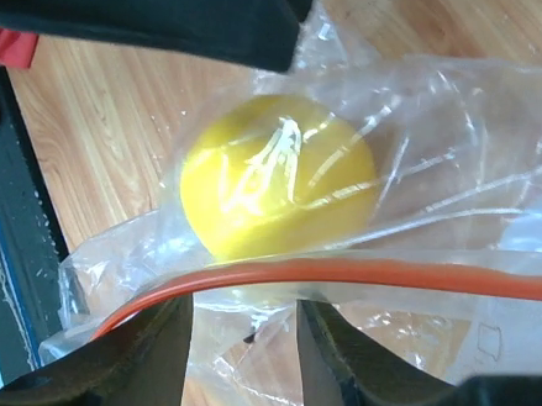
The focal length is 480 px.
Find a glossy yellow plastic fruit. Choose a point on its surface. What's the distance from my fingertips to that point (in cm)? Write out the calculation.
Where the fingertips would meet: pixel (243, 298), depth ≈ 14.9 cm
Glossy yellow plastic fruit: pixel (280, 179), depth ≈ 16.0 cm
Forward = object depth - fingertip depth = 16.0 - 14.9 = 1.1 cm
Right of the fingertips ≈ 1.2 cm
Down from the fingertips ≈ -3.8 cm
Total distance = √(forward² + right² + down²) = √(1.1² + 1.2² + (-3.8)²) = 4.1 cm
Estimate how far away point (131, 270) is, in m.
0.29
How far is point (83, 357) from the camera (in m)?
0.09
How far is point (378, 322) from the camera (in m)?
0.20
